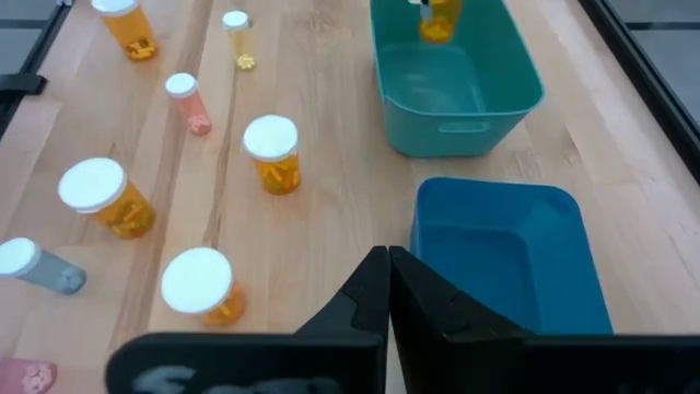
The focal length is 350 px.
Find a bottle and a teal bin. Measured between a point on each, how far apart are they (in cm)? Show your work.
Bottle: at (30, 264), depth ~ 23.8 cm
Teal bin: at (461, 88), depth ~ 41.9 cm
Gap across the image ~ 39.0 cm
Depth gap = 41.9 - 23.8 = 18.1 cm
Straight-line distance = sqrt(gap across the image**2 + depth gap**2) = sqrt(39.0**2 + 18.1**2) = 43.0 cm
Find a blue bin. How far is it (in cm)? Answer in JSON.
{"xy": [499, 239], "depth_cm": 32.4}
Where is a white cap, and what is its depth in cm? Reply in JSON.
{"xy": [93, 182], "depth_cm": 26.3}
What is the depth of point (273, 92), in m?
0.406
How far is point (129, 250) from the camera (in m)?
0.306
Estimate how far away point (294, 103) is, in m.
0.398
